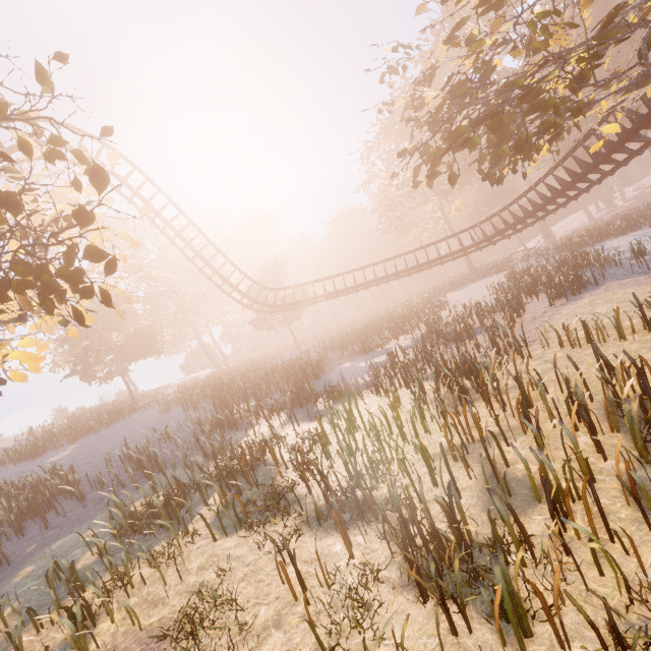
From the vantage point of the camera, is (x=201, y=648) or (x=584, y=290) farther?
(x=584, y=290)

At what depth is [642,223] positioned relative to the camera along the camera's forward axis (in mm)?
30172

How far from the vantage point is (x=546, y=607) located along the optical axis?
342cm

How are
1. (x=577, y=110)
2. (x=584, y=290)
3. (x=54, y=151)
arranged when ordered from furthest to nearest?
(x=584, y=290), (x=577, y=110), (x=54, y=151)

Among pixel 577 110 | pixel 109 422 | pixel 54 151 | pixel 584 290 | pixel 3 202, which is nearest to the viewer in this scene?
pixel 3 202

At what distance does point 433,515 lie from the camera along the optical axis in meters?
6.09

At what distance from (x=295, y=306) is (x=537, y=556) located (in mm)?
24105

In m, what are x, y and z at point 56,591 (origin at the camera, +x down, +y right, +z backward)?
(6.58, -6.66, -8.05)

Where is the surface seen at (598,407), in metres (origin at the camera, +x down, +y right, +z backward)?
(1.81, 6.03, -7.19)

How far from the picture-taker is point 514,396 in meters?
9.11

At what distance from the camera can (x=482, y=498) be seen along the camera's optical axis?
6.00 metres

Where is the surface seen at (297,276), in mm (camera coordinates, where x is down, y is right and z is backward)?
(-10467, -5935, -69062)

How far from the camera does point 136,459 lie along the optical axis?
1352 cm

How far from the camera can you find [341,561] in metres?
5.88

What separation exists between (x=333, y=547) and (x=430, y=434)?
12.9 feet

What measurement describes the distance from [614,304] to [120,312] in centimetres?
1677

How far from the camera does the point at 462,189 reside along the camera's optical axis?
40312 mm

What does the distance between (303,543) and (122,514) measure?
23.0 ft

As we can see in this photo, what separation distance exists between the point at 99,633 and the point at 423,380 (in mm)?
11292

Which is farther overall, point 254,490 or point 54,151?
point 254,490

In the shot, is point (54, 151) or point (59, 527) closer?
point (54, 151)

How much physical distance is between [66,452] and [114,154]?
24077 mm

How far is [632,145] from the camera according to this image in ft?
218
